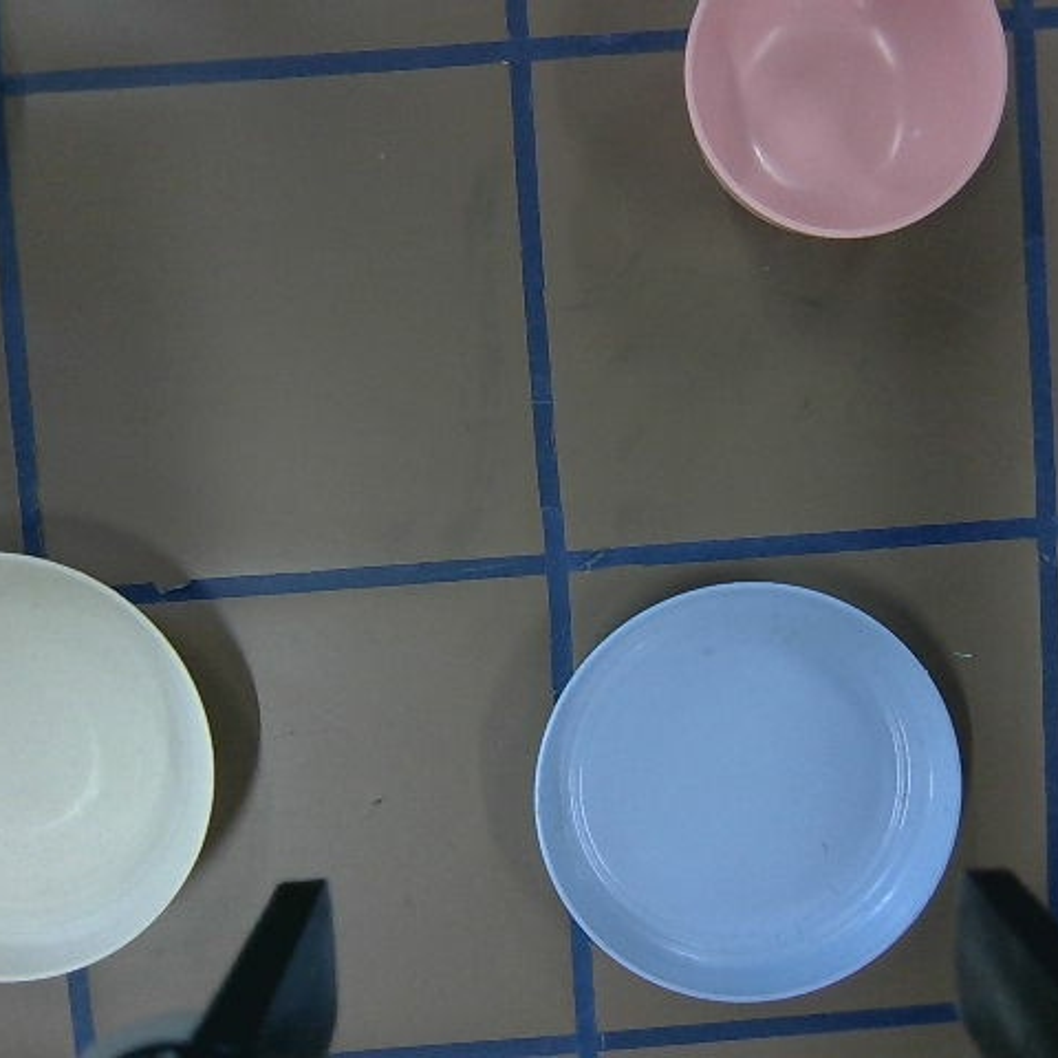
For a two-finger grasp, how wide is the blue plate? [cm] 20.4 centimetres
Find the depth of the blue plate. [cm] 49.9 centimetres
